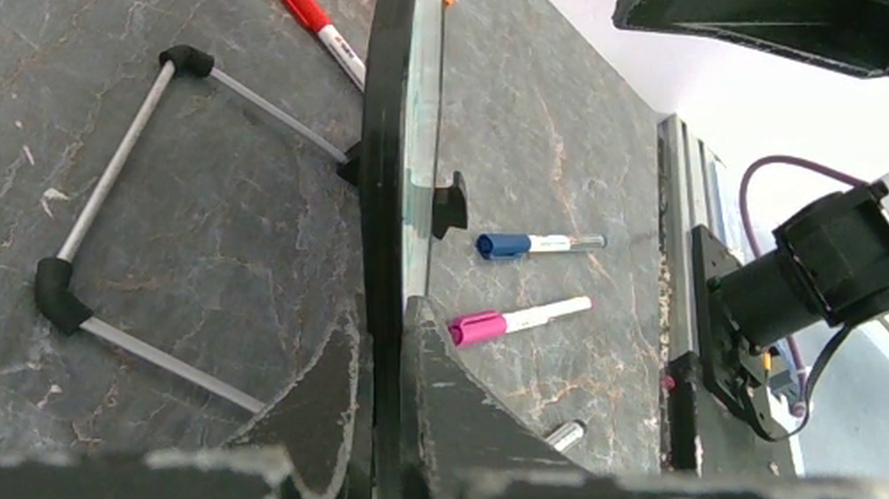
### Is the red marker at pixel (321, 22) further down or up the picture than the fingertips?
In the picture, the red marker at pixel (321, 22) appears further up.

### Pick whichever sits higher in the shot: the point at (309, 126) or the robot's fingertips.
The point at (309, 126) is higher in the shot.

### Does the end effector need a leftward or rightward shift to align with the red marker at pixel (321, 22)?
Hmm, left.

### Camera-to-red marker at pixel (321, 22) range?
43.3 centimetres, roughly.

